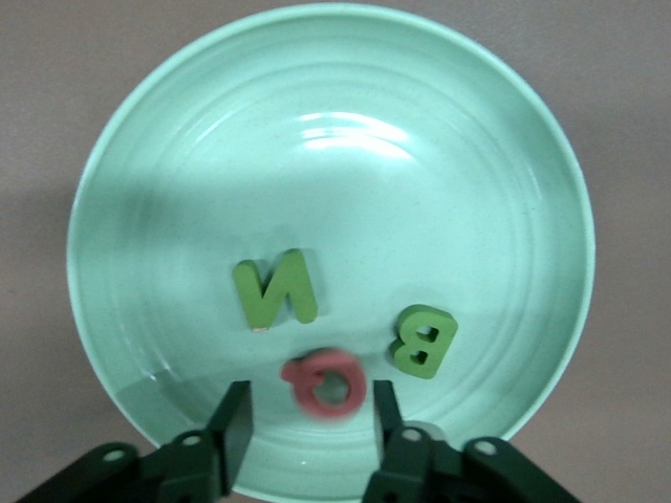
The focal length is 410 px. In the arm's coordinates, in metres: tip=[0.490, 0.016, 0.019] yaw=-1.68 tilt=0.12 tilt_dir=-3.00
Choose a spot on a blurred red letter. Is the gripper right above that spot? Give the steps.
Blurred red letter: pixel (327, 383)
Where the gripper would land: (311, 385)
Gap right in the picture ~ 0.006 m
Gap up in the picture ~ -0.001 m
Picture right, in the arm's axes = (cos(yaw), sin(yaw)) = (cos(-1.68), sin(-1.68)) = (-0.109, -0.994)
Picture up, in the arm's axes = (-sin(yaw), cos(yaw)) = (0.994, -0.109)
Move = gap right * picture right + gap up * picture up = 0.006 * (-0.109, -0.994) + (-0.001) * (0.994, -0.109) = (-0.002, -0.006) m
Target = tip + move = (0.490, 0.016) + (-0.002, -0.006) = (0.488, 0.010) m
Distance to move = sqrt((-0.002)**2 + (-0.006)**2) = 0.006 m
Lined up (within 0.02 m)? 0.006 < 0.02, so yes
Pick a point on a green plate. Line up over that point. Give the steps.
Green plate: pixel (503, 157)
Where the gripper would land: (311, 385)
Gap right in the picture ~ 0.076 m
Gap up in the picture ~ 0.095 m
Picture right, in the arm's axes = (cos(yaw), sin(yaw)) = (cos(-1.68), sin(-1.68)) = (-0.109, -0.994)
Picture up, in the arm's axes = (-sin(yaw), cos(yaw)) = (0.994, -0.109)
Move = gap right * picture right + gap up * picture up = 0.076 * (-0.109, -0.994) + 0.095 * (0.994, -0.109) = (0.086, -0.086) m
Target = tip + move = (0.490, 0.016) + (0.086, -0.086) = (0.576, -0.070) m
Distance to move = sqrt(0.086**2 + (-0.086)**2) = 0.122 m
Lined up before the move (within 0.02 m)? 0.122 >= 0.02, so no
